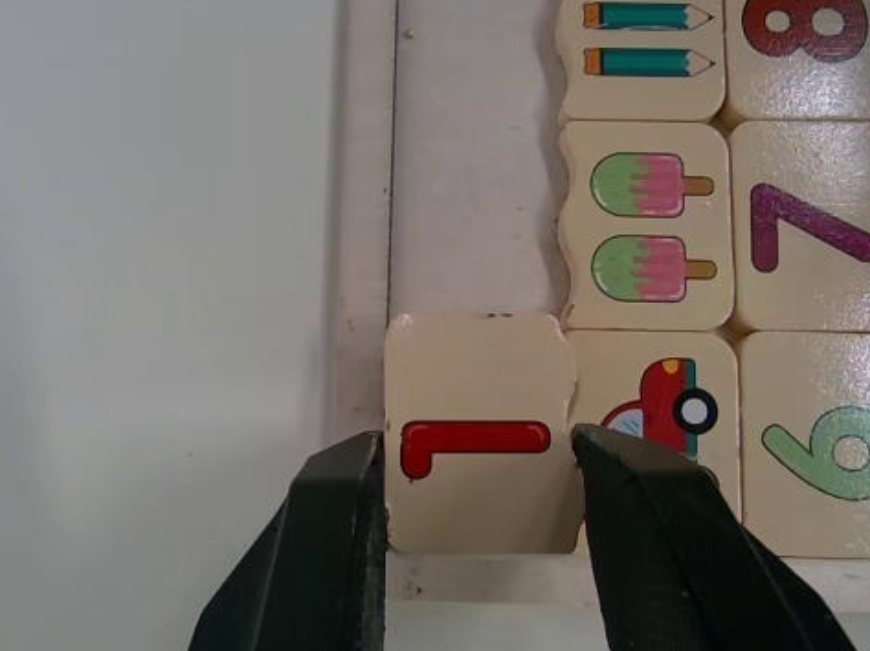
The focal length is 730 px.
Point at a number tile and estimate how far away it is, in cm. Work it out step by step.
Pixel: (826, 400)
Edges: (826, 334), (833, 556)
Size in the image = sqrt((833 - 826)^2 + (556 - 334)^2) = 222 px
True size ≈ 3.5 cm
Depth = focal length * true size / size in the image = 730 * 3.5 / 222 = 11.5 cm
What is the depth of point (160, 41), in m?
0.13
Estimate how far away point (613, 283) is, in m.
0.12
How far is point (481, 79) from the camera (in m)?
0.12
